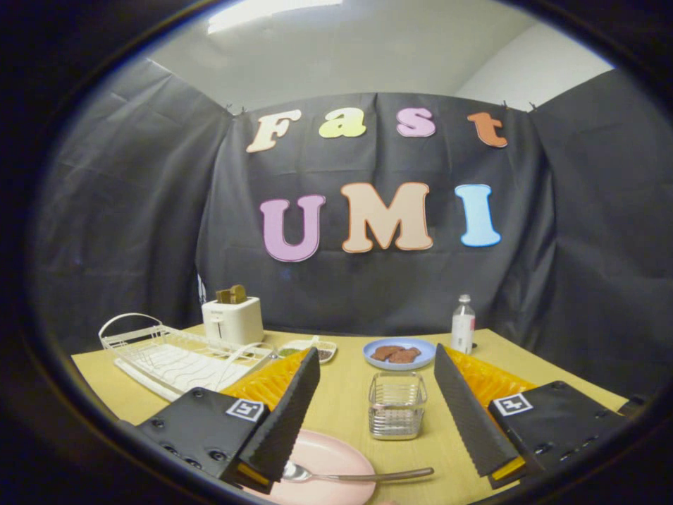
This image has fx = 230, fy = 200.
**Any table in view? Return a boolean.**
true

